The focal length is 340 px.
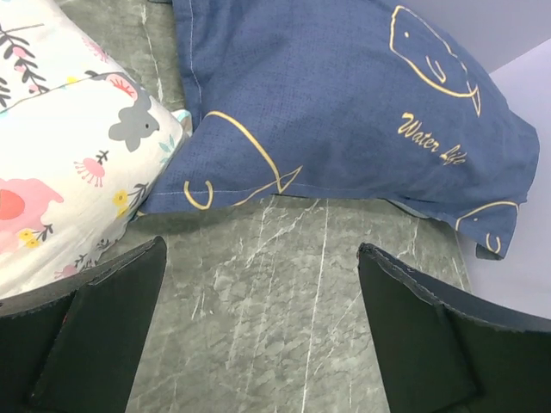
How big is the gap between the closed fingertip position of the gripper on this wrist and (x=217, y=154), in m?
0.17

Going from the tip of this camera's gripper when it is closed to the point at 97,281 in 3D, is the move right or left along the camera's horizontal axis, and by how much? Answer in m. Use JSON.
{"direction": "left", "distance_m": 0.044}

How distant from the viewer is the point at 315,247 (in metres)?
0.47

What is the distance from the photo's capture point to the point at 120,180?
0.27 m

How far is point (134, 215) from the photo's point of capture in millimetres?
314

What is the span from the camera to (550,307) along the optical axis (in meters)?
0.64

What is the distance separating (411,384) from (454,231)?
0.73 m

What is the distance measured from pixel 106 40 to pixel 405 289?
430 mm

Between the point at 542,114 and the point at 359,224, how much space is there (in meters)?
0.47

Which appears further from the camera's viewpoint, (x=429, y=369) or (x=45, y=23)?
(x=45, y=23)

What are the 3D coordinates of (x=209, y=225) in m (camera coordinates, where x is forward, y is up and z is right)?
(0.388, -0.020, -0.074)

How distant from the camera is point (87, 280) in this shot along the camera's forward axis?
9.6 cm

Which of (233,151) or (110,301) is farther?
(233,151)

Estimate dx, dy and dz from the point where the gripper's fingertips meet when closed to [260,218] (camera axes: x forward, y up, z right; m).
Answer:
(0.285, 0.006, -0.012)

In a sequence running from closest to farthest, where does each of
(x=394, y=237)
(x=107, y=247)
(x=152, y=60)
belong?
1. (x=107, y=247)
2. (x=152, y=60)
3. (x=394, y=237)

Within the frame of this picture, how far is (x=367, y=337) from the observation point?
0.48 meters

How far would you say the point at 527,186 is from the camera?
59.6cm

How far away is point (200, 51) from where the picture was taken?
0.37m

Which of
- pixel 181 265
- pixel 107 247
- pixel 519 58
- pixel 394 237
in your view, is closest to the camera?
pixel 107 247

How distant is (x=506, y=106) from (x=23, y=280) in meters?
0.69

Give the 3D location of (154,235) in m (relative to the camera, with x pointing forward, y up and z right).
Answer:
(0.347, -0.027, -0.124)

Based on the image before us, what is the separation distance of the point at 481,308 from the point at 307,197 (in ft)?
1.22

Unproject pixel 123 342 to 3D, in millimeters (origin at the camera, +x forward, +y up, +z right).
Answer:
(110, -44, -49)

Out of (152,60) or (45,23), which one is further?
(152,60)

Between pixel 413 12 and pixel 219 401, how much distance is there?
0.50 m

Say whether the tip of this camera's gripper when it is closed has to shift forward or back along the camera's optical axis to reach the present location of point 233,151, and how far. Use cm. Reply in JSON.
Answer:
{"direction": "forward", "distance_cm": 15.5}

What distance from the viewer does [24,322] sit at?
0.220ft
